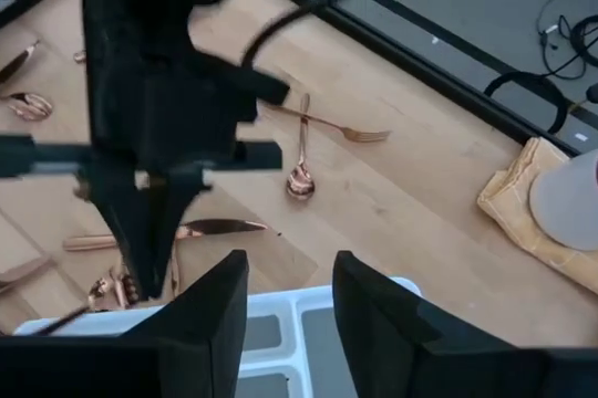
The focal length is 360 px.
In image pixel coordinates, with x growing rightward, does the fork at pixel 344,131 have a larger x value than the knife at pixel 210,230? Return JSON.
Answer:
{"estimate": "yes"}
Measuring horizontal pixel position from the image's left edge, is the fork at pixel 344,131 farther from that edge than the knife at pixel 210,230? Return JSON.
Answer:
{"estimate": "yes"}
